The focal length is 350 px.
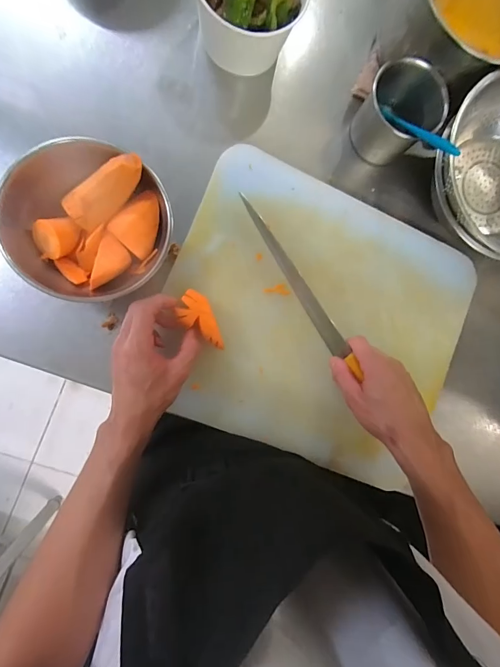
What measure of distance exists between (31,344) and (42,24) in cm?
39.8

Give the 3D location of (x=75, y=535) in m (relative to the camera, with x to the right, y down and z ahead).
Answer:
(-0.155, 0.180, 0.311)

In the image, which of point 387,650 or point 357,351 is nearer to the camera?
point 387,650

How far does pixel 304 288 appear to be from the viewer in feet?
1.38

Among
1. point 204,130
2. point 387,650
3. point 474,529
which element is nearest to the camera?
point 387,650

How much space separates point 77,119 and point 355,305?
0.42 meters

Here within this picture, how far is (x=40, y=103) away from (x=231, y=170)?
0.802 ft

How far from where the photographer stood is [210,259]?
433 mm

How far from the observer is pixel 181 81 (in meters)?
0.46

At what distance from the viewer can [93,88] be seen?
44.0cm

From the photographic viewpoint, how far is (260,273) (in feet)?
1.45

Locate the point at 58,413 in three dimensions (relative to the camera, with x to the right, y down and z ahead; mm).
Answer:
(-674, 282, 1232)

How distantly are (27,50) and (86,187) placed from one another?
0.22 m

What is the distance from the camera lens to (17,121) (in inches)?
16.62

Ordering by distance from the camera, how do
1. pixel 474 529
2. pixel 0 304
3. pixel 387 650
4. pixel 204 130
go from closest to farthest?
pixel 387 650 < pixel 474 529 < pixel 0 304 < pixel 204 130

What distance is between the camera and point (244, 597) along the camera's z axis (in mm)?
214

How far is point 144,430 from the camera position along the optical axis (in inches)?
13.86

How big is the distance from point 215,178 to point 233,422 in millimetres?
301

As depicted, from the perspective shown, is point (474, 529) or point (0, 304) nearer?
point (474, 529)

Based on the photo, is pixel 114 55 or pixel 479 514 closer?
pixel 479 514

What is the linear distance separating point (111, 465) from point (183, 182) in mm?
344

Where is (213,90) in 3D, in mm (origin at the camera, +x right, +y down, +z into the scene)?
(-49, -326, 470)

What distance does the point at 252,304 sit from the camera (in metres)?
0.44
